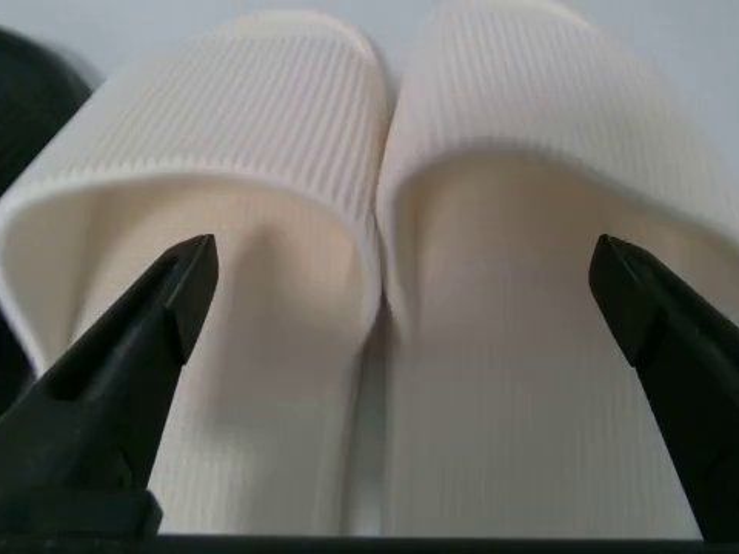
### Could you check if point [287, 463] is closer to the camera than 3.8 inches?
A: No B: Yes
A

### Which object lies further away from the lens, point [725, 497] or point [488, 500]?
A: point [488, 500] B: point [725, 497]
A

### Which sits closer to the camera, point [76, 399] or point [130, 54], in this frame?
A: point [76, 399] B: point [130, 54]
A

### depth from camera for point [234, 473]
A: 10.9 inches B: 5.8 inches
B

### What distance separates point [54, 343] from the camera?
A: 3.1 inches B: 1.7 inches C: 5.5 inches
C

### Tell me how far it is between point [234, 473] and point [287, 463].
0.6 inches.

### need distance point [488, 500] to point [54, 343]
A: 5.1 inches B: 2.7 inches
A

